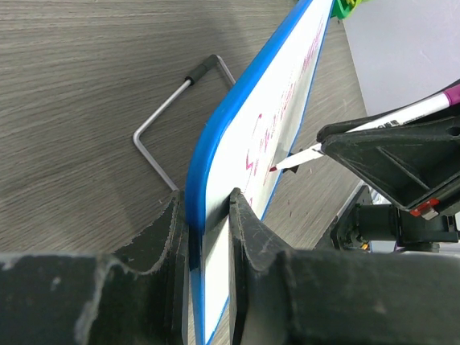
Is the gripper's aim off the small blue-rimmed whiteboard @ (250, 132) by no more than 2 cm? Yes or no?
Answer:
No
Tell me the gap between the fingertips and the marker @ (459, 93).
Answer:
18.4 cm
How far does the hand have to reach forward to get level with the small blue-rimmed whiteboard @ (250, 132)?
Answer:
1.7 cm
